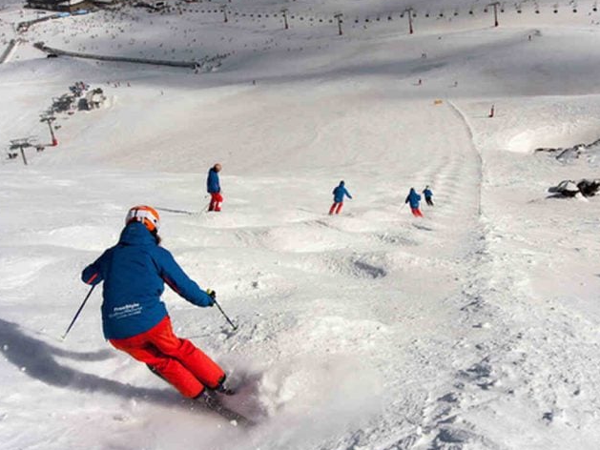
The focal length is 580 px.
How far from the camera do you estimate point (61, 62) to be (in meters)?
76.5

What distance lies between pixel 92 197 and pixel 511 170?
17.1m

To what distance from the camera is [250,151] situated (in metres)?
33.4

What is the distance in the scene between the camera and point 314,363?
17.7 feet

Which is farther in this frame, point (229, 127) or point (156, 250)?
point (229, 127)

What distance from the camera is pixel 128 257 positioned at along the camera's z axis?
496 cm

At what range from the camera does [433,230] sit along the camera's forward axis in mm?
12913

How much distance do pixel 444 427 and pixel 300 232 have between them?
6731 millimetres

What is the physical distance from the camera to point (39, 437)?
4.43 meters

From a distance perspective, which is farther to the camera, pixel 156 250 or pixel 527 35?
pixel 527 35

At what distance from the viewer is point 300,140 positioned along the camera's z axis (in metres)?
34.4

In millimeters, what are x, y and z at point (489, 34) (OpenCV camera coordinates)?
(19175, -19262, 56466)

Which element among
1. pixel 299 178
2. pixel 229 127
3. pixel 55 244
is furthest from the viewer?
pixel 229 127

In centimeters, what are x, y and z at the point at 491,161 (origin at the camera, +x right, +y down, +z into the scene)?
(883, -293, 2590)

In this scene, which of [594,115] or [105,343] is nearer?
[105,343]

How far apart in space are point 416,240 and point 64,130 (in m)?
38.9

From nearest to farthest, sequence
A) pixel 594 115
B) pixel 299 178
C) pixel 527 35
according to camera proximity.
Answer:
1. pixel 299 178
2. pixel 594 115
3. pixel 527 35

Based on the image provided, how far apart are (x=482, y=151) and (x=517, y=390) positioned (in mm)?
25185

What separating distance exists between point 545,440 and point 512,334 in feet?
6.32

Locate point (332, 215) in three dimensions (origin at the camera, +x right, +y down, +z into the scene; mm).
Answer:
(757, -214, 13243)

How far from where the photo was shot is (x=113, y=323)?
4835 mm

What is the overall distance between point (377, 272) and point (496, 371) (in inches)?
149

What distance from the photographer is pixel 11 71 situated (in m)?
71.7
